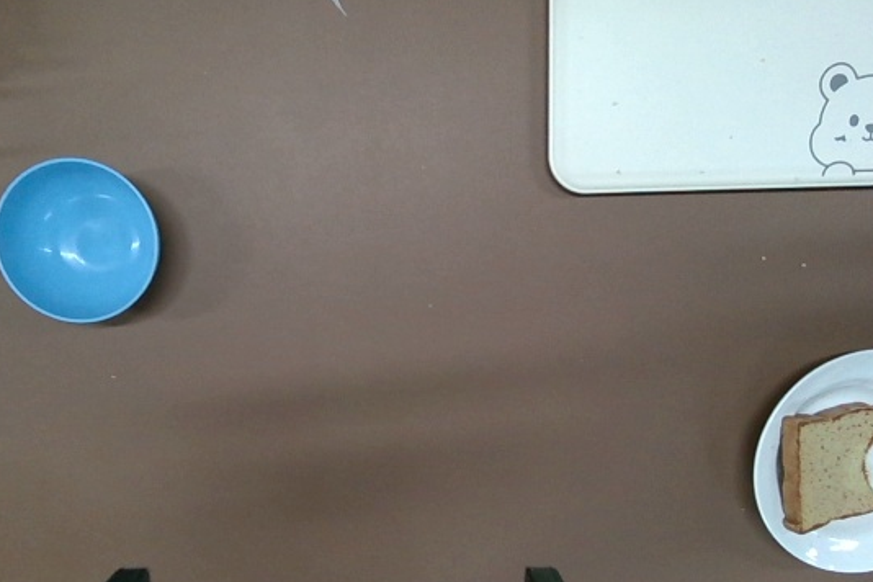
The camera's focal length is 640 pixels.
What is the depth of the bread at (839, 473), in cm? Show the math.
True size: about 11.1 cm
Edges: (839, 407), (839, 519)
Apparent size = 519 - 407 = 112 px
Distance = focal length * true size / apparent size = 640 * 11.1 / 112 = 63.4 cm
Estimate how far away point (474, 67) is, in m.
0.559
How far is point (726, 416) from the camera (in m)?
0.620
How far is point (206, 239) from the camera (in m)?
0.572
